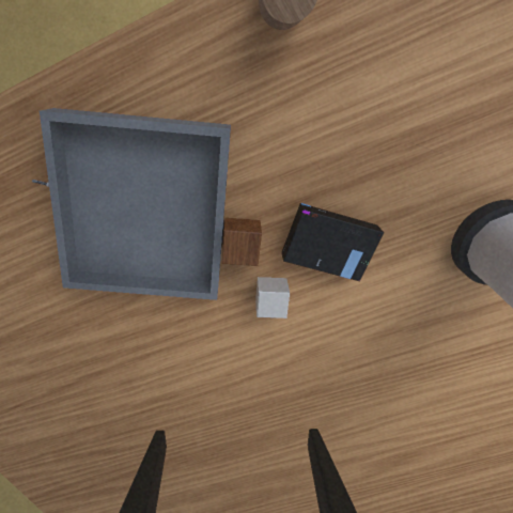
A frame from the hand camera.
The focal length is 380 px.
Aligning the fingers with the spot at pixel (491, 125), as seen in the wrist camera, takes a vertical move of 7 centimeters up.
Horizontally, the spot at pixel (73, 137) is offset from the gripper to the left.
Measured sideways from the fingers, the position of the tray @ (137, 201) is 10 centimeters left.
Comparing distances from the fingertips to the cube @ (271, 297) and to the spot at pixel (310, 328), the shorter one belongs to the cube @ (271, 297).
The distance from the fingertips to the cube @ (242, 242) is 25 centimeters.
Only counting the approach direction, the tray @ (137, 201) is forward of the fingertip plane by 28 centimeters.
